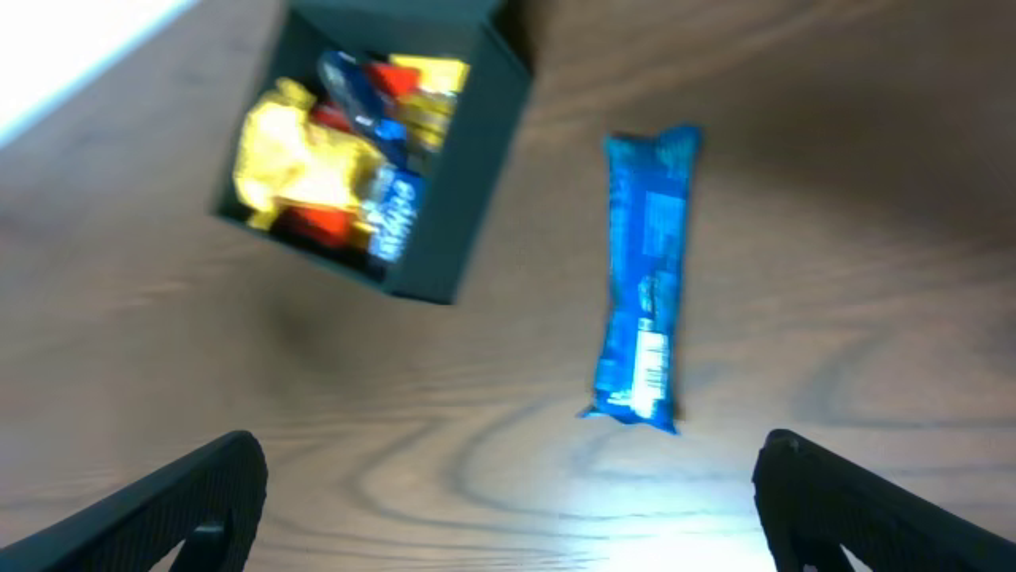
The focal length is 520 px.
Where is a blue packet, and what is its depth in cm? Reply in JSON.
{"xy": [651, 161], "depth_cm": 29.9}
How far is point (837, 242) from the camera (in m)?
0.286
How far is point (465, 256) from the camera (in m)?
0.382
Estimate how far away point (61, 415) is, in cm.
60.8
